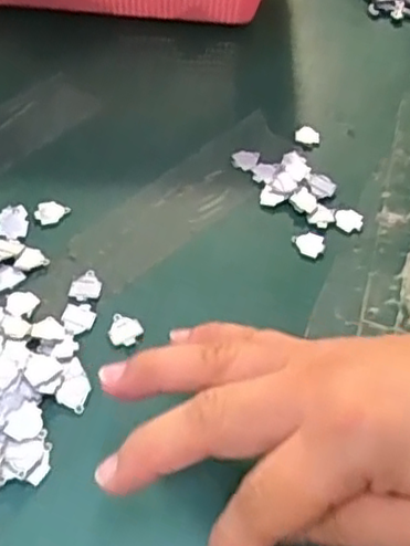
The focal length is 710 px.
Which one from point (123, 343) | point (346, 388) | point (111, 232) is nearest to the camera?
point (346, 388)

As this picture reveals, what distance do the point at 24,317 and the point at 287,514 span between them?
0.499ft

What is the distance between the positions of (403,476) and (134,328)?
0.141m

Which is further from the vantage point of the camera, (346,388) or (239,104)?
(239,104)

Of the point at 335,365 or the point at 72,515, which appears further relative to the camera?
the point at 72,515

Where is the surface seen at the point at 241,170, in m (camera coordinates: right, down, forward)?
(0.020, -0.057, 0.393)

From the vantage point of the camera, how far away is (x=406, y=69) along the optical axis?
1.493 feet

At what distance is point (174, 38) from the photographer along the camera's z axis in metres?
0.460

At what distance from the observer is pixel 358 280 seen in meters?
0.356

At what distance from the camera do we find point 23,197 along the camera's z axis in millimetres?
370

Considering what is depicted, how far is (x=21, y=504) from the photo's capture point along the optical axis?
28.5cm

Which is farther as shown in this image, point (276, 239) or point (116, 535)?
point (276, 239)

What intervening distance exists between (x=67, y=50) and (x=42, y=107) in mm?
55

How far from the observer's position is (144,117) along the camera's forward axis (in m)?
0.412

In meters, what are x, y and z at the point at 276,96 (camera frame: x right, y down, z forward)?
(0.045, -0.110, 0.432)

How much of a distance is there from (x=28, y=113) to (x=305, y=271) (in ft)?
0.609

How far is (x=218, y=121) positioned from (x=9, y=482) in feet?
0.740

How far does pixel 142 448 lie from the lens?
0.253 metres

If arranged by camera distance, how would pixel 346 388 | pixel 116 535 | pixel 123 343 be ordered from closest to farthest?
pixel 346 388
pixel 116 535
pixel 123 343

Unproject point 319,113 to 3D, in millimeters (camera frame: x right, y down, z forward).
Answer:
(71, -98, 427)

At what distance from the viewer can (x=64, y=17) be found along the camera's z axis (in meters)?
0.459

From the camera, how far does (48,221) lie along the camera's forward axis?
14.29 inches

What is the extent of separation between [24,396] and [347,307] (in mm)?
151
